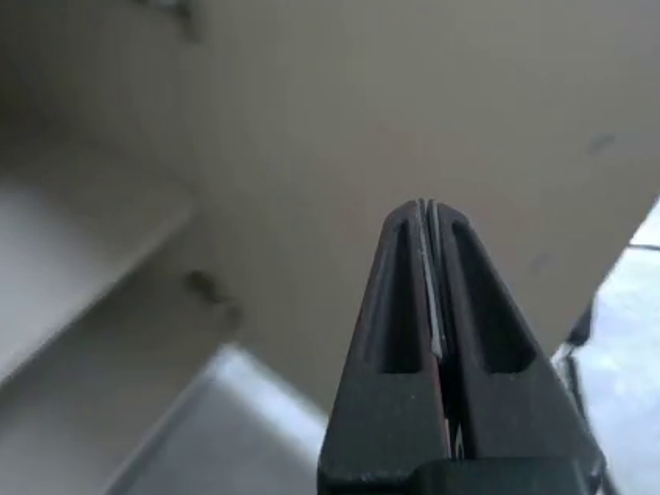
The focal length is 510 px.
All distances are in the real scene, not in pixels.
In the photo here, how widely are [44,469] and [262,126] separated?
1.625 ft

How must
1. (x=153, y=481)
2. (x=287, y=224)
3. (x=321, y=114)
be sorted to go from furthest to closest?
(x=153, y=481), (x=287, y=224), (x=321, y=114)

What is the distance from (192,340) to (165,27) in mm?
466

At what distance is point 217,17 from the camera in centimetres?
40.2

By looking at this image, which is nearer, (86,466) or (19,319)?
(19,319)

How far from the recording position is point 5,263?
50.9 centimetres

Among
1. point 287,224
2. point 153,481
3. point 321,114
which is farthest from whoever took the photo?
point 153,481

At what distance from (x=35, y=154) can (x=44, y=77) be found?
98 millimetres

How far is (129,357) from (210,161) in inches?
14.51

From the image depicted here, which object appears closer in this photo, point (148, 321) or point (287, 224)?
point (287, 224)

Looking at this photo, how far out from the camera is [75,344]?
2.465 feet

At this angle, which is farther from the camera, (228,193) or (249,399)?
(249,399)

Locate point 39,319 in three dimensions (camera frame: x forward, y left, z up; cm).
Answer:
(46.5, 24.7, -6.2)

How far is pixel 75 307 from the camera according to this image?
47.7 centimetres

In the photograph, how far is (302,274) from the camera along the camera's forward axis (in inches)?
22.35

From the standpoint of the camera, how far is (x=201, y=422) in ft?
2.70

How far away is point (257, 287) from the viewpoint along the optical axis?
63.7 cm

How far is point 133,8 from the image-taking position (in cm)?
43.9

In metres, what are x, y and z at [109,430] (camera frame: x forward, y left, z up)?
(0.676, 0.276, -0.232)

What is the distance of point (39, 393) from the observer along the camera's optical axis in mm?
701

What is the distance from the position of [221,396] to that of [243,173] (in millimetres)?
480

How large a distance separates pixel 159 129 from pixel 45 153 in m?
0.19

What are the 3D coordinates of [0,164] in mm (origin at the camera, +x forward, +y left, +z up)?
(613, 368, 94)
